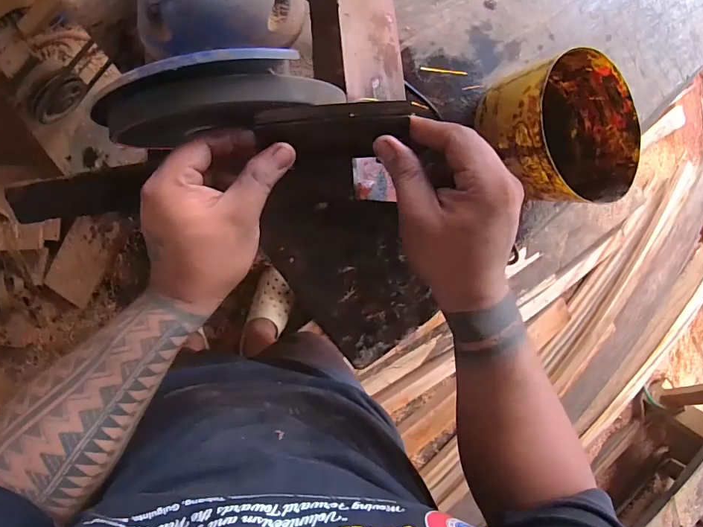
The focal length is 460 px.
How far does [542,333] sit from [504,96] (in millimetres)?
1118

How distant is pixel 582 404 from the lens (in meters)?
1.364

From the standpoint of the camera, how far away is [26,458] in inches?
9.52

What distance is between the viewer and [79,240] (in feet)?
3.486

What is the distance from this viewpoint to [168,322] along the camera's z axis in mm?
290

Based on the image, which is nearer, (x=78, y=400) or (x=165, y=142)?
(x=78, y=400)

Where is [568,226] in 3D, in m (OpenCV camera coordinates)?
(0.674, -0.124, 1.307)

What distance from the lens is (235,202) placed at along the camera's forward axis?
290mm

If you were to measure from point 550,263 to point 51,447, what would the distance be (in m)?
1.367

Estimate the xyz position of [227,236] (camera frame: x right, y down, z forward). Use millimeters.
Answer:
(-79, -18, 288)

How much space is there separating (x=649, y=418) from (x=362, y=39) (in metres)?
1.990

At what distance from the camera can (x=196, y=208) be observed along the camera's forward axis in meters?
0.276

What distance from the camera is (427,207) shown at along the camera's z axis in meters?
0.295

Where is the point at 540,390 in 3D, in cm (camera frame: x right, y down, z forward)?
(15.2, 9.6, 33.2)

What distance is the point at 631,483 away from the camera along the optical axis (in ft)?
5.508

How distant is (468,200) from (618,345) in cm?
132.5

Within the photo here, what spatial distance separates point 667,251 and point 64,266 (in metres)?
1.951

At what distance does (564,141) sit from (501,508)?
0.462 metres

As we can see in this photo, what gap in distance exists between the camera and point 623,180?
0.450 m
